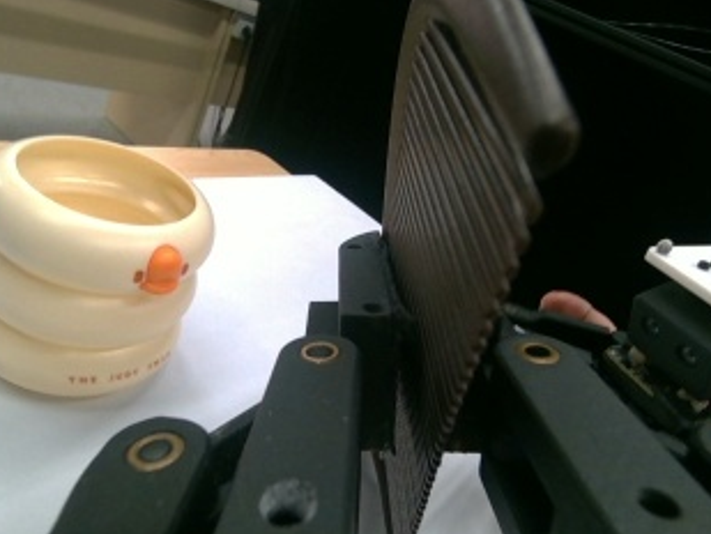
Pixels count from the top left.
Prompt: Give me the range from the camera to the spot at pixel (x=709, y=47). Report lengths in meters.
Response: 0.966 m

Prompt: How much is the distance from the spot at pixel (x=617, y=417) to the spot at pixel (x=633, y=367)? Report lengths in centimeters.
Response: 18.9 cm

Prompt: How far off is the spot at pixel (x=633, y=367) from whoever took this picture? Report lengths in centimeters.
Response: 22.5 cm

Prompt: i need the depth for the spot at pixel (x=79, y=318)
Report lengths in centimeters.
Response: 21.1 cm

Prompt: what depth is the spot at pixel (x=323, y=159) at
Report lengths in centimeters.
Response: 146.6 cm

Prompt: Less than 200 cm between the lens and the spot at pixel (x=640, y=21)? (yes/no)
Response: Yes

